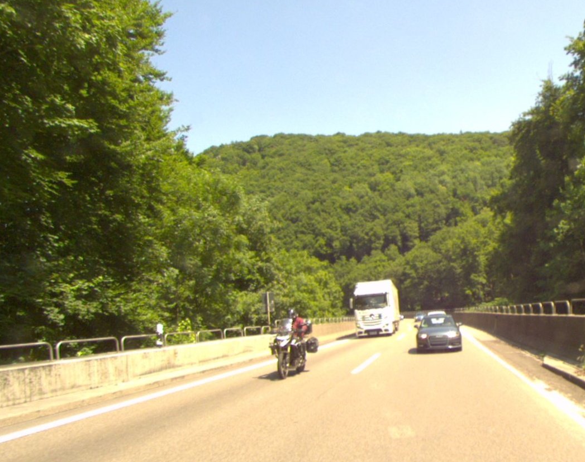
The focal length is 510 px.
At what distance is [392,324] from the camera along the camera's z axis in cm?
3436

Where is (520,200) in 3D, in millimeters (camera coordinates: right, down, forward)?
(28441, -4348, 60325)

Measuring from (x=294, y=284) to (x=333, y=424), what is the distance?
128 feet

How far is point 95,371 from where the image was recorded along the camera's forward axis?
12.8 meters

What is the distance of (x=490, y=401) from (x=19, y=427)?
7875 mm

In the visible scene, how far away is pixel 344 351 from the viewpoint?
900 inches

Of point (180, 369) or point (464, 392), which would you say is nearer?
point (464, 392)

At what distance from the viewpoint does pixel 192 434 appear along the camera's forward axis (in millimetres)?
7935

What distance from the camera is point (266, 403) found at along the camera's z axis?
10.0 metres

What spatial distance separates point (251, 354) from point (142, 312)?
497 centimetres

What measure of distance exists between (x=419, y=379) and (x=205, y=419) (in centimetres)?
505

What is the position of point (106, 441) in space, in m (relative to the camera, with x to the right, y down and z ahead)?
(-2.57, 3.08, 8.05)

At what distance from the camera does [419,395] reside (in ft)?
30.1

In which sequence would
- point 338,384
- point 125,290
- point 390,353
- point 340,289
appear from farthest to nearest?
point 340,289
point 125,290
point 390,353
point 338,384

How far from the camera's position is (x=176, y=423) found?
891cm

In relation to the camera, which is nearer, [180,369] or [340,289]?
[180,369]

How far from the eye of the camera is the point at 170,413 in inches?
398

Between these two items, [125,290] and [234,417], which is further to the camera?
[125,290]

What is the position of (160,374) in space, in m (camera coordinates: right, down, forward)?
(-3.44, 3.99, 15.20)

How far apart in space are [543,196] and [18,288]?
54787 millimetres

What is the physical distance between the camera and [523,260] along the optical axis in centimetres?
7171

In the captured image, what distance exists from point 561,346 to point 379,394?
6.04 m

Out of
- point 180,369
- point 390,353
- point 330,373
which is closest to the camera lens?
point 330,373
